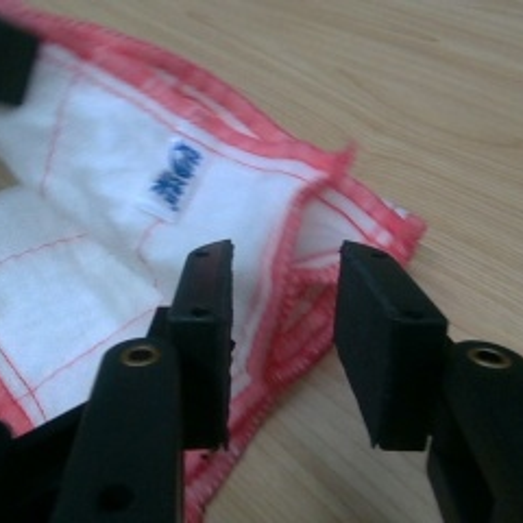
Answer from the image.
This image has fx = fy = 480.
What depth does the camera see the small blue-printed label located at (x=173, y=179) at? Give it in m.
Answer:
0.145 m
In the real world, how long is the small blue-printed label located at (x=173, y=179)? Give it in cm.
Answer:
2.2 cm
